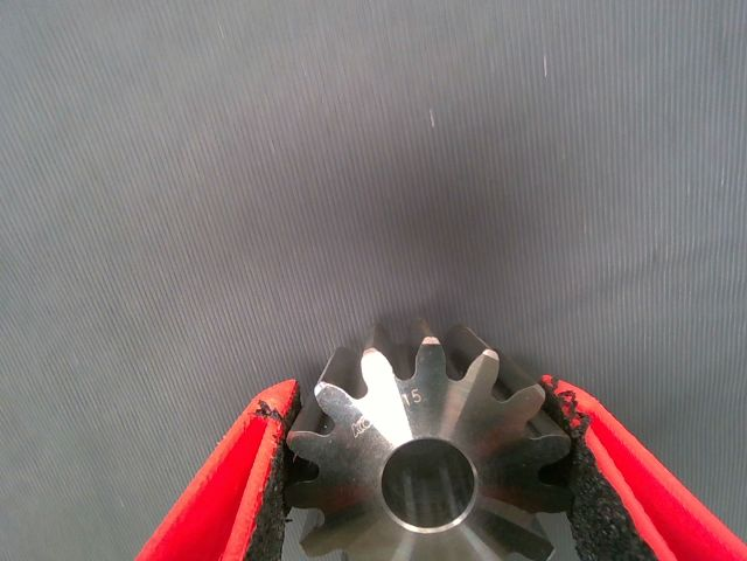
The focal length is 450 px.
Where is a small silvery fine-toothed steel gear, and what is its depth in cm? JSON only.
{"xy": [424, 449], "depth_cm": 7.5}
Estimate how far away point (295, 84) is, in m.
0.097
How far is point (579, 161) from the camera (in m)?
0.104
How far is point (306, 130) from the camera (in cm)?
10.0
